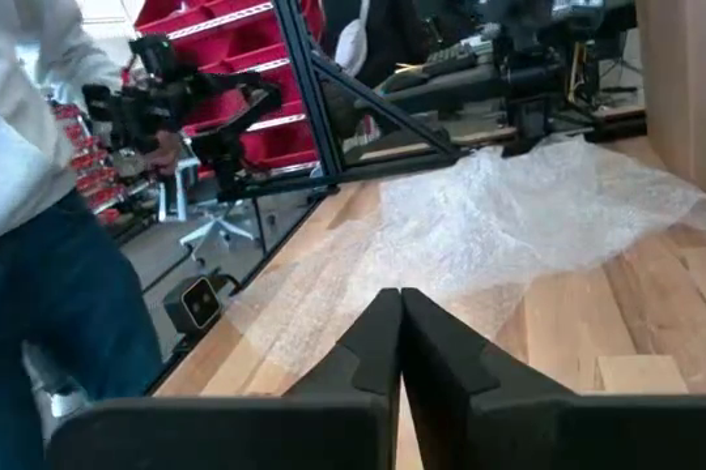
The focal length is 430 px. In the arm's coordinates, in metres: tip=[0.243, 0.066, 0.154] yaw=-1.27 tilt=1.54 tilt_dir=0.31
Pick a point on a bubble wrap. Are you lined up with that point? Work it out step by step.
Bubble wrap: at (490, 222)
Going straight down, the gripper lands: below the image
Offset right in the image ~ 0.105 m
Offset up in the image ~ 0.374 m
Image right, in the arm's axes = (cos(yaw), sin(yaw)) = (cos(-1.27), sin(-1.27)) = (0.296, -0.955)
Image up, in the arm's axes = (-sin(yaw), cos(yaw)) = (0.955, 0.296)
Move = offset right * image right + offset up * image up = 0.105 * (0.296, -0.955) + 0.374 * (0.955, 0.296) = (0.388, 0.010) m
New position = tip + move = (0.243, 0.066) + (0.388, 0.010) = (0.631, 0.076) m
Length of the move = sqrt(0.388**2 + 0.010**2) = 0.388 m
Lined up (within 0.02 m)? 0.388 >= 0.02, so no
